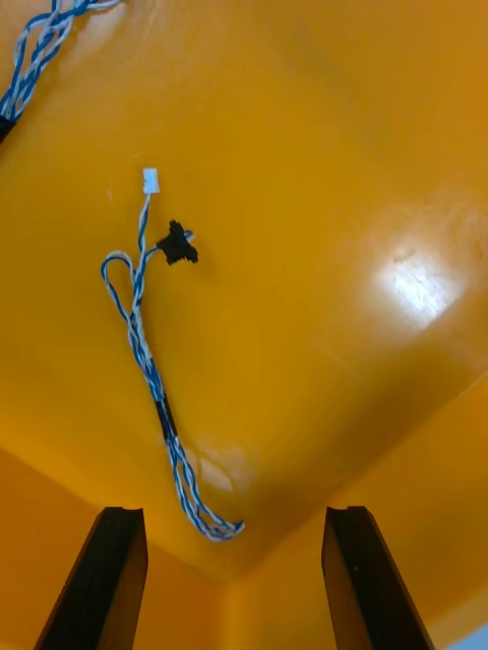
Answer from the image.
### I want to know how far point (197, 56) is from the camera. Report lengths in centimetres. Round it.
About 13 cm.

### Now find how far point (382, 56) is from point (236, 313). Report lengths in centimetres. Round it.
Best guess: 10 cm.

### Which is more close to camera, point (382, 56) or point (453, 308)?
Going with point (382, 56).

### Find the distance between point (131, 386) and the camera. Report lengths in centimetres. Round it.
Roughly 17 cm.

